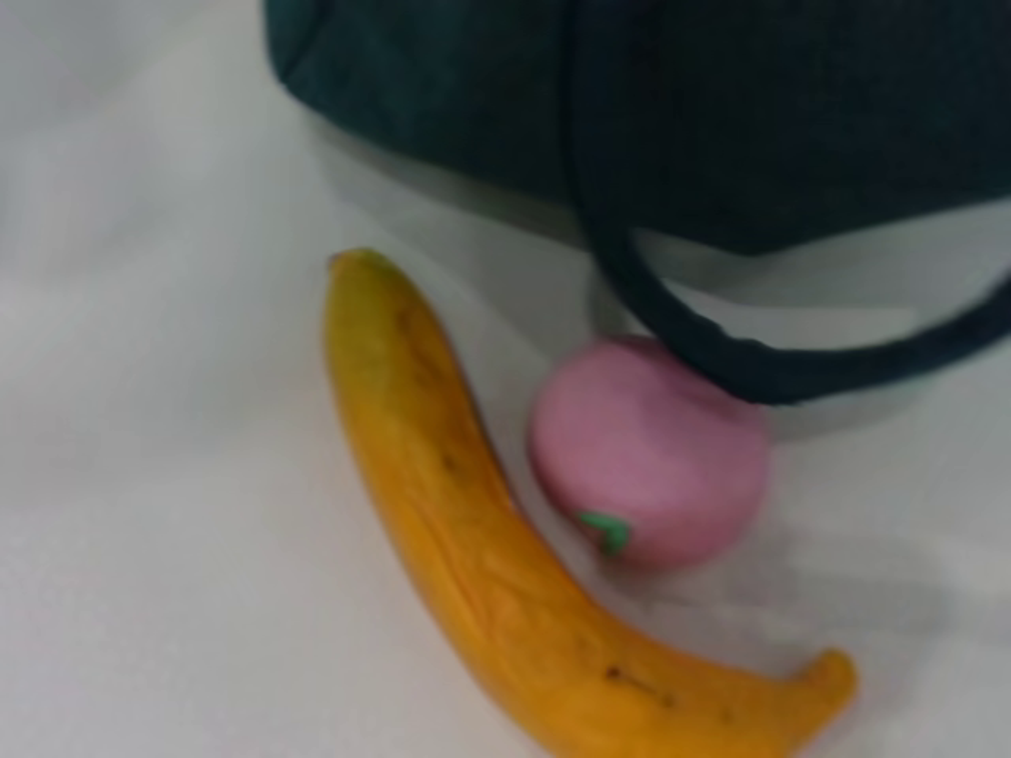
Q: how wide the pink peach is?
A: 7.5 cm or so.
Q: Camera-to-pink peach range?
A: About 28.5 cm from the camera.
Q: How far away from the viewer does the yellow banana sit?
A: 28.2 cm or so.
